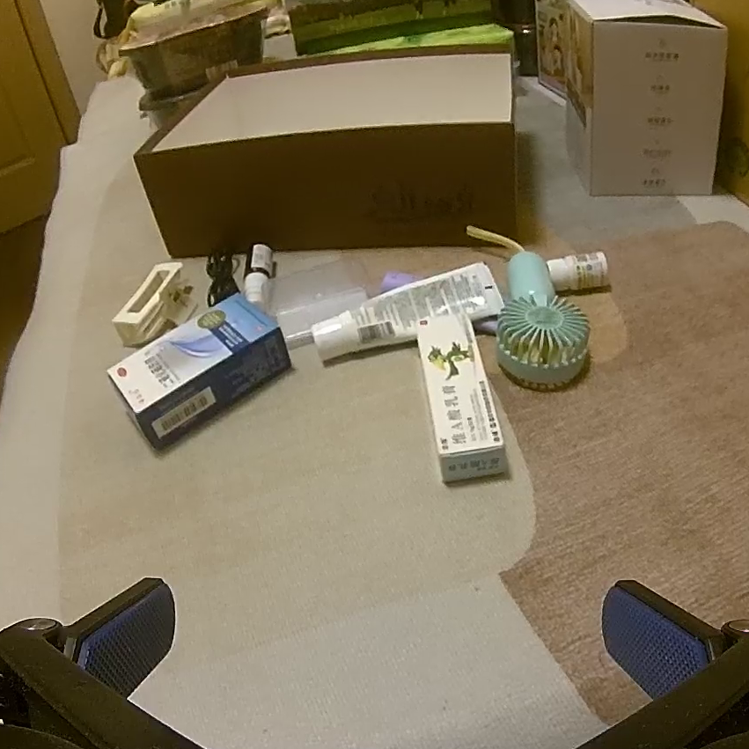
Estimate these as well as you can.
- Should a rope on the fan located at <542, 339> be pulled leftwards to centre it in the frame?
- yes
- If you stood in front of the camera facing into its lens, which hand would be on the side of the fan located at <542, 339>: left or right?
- left
